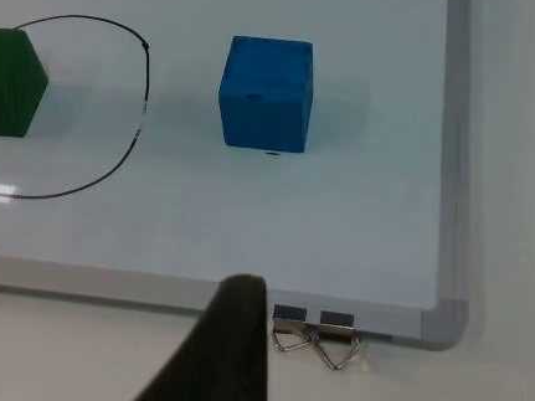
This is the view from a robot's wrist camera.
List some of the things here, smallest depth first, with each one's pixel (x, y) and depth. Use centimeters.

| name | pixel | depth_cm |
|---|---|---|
| metal binder clip | [335, 327] | 39.0 |
| metal binder clip | [286, 319] | 39.5 |
| blue cube | [266, 90] | 43.2 |

